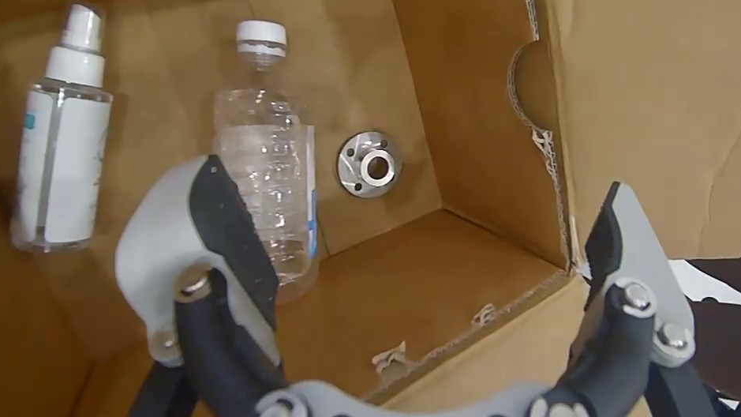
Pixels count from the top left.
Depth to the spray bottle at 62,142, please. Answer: That's 19.5cm.
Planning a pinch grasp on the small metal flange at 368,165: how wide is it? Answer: Around 5.1cm, I'd say.
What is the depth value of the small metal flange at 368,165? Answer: Looks like 31.8cm.
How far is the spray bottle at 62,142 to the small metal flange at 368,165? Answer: They're about 19.5cm apart.
